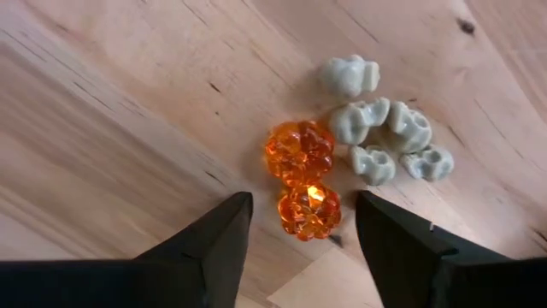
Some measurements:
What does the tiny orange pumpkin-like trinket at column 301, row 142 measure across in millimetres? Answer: That'd be about 22 mm.
